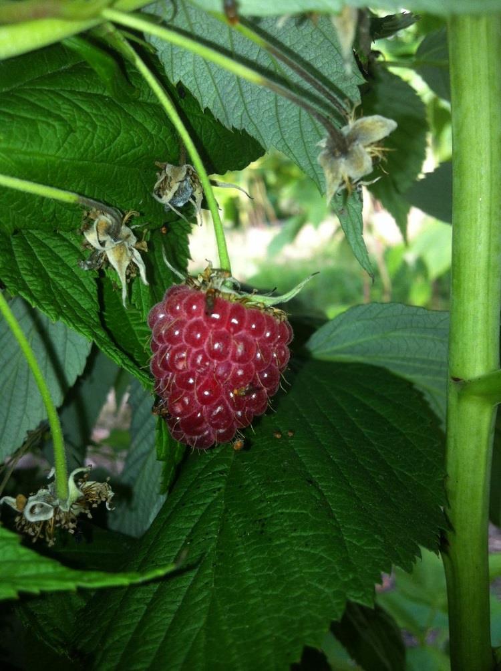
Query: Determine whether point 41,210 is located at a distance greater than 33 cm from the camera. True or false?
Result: false
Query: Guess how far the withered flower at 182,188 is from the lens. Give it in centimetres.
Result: roughly 14.7 cm
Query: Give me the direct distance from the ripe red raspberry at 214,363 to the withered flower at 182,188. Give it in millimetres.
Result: roughly 25 mm
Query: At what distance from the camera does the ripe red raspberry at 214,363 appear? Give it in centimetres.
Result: roughly 14.0 cm
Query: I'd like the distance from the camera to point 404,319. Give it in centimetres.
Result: roughly 19.2 cm
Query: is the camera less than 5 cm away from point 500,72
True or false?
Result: false
